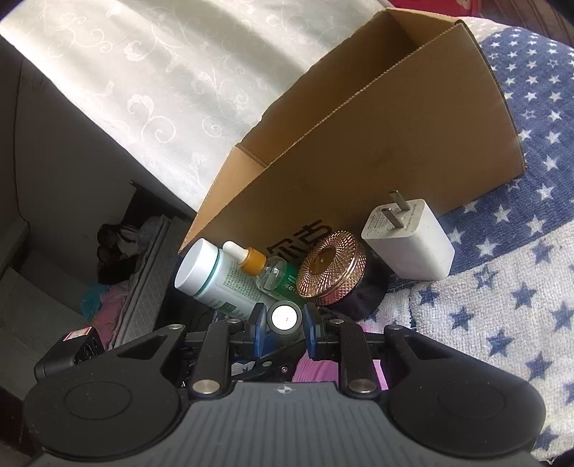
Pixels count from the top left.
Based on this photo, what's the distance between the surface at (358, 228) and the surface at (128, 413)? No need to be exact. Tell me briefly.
~0.18 metres
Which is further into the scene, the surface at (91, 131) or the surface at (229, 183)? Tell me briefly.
Farther: the surface at (91, 131)
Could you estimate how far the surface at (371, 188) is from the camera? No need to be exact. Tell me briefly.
Somewhere near 0.16 metres.
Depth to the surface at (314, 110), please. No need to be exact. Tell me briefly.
About 0.32 metres from the camera.
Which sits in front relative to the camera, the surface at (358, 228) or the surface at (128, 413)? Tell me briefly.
The nearer one is the surface at (128, 413).
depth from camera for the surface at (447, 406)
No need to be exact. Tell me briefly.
The depth is 0.04 metres.
